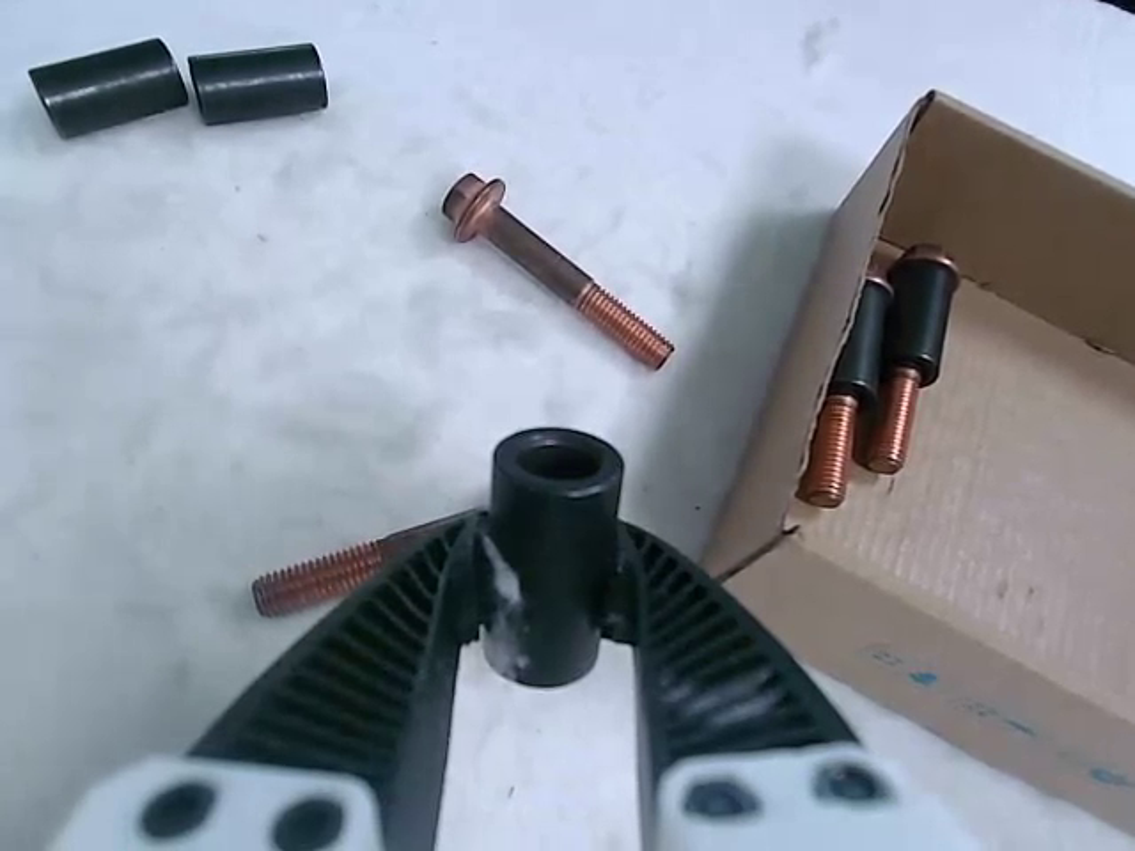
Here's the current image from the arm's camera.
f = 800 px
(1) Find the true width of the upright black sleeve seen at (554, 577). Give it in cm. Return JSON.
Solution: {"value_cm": 2.1}
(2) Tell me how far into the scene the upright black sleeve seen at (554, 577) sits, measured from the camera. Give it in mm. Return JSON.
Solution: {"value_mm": 120}
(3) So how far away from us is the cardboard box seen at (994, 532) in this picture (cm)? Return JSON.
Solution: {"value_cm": 22.3}
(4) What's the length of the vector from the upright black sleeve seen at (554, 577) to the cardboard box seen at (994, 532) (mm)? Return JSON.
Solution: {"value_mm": 157}
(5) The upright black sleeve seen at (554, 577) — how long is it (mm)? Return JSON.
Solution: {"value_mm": 42}
